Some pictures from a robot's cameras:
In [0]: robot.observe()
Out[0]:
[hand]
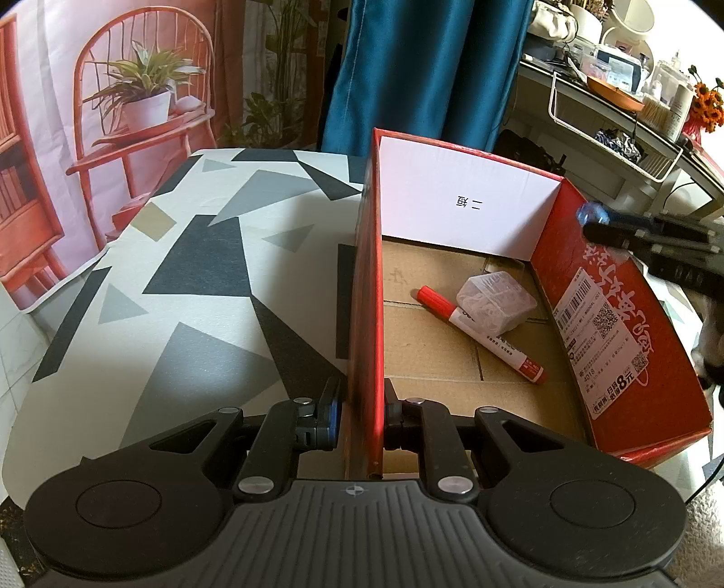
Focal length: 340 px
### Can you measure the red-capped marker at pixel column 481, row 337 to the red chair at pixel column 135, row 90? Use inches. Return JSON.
{"answer_in": 35.4}

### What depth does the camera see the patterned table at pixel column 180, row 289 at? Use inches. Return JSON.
{"answer_in": 11.3}

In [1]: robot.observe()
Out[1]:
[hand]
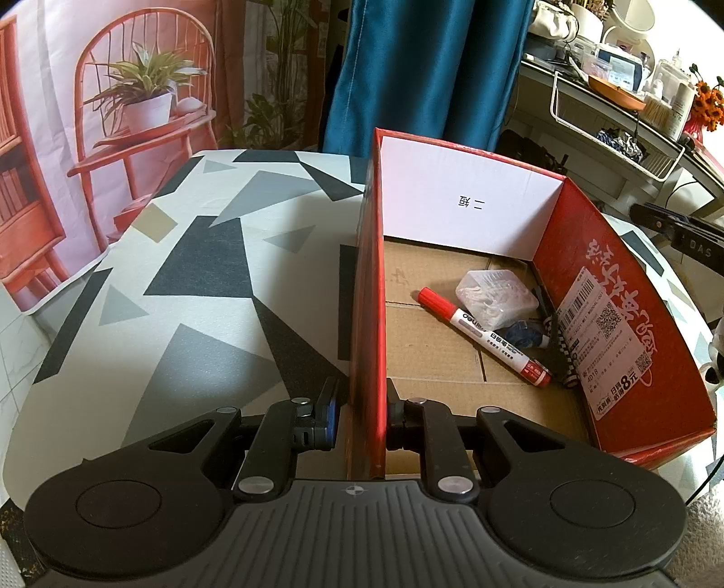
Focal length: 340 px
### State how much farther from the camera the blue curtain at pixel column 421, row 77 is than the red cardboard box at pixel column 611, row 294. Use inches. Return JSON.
{"answer_in": 8.1}

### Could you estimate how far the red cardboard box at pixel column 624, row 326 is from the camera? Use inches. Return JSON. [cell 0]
{"answer_in": 8.4}

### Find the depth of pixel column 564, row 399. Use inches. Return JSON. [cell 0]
{"answer_in": 10.2}

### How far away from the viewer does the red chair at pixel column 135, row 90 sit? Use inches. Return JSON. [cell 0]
{"answer_in": 22.4}

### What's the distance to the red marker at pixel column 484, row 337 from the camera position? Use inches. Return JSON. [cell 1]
{"answer_in": 10.9}

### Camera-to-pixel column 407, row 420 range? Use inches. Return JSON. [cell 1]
{"answer_in": 3.8}

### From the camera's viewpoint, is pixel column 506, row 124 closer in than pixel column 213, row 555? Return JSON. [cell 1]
{"answer": false}

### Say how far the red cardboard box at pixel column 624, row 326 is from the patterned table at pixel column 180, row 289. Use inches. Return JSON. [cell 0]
{"answer_in": 15.5}

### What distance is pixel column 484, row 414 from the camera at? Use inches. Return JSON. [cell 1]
{"answer_in": 3.4}

